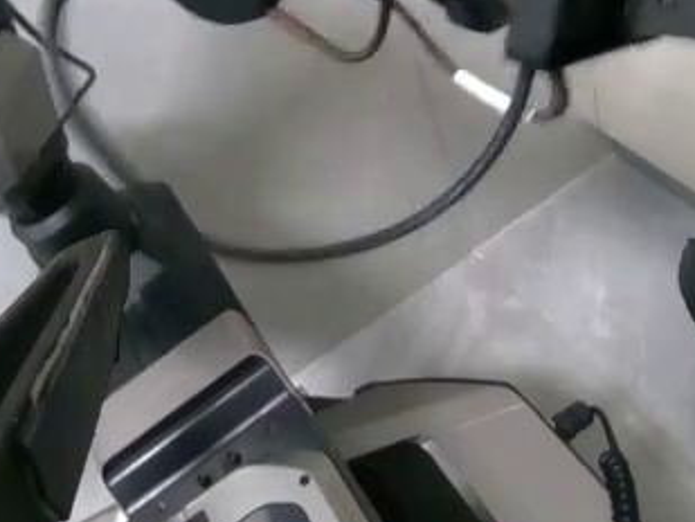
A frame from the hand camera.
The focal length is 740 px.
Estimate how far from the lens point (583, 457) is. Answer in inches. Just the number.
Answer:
33.6
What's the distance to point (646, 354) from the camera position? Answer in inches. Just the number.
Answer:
35.9
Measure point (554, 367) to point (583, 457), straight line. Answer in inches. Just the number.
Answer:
5.3
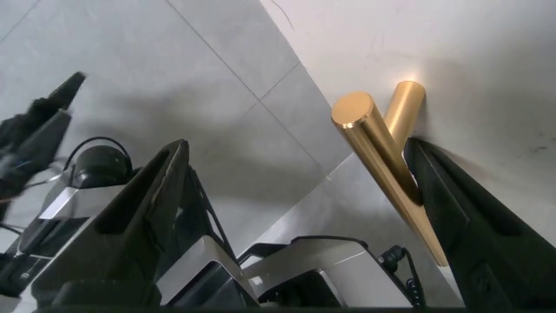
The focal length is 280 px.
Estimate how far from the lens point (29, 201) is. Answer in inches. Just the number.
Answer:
23.6
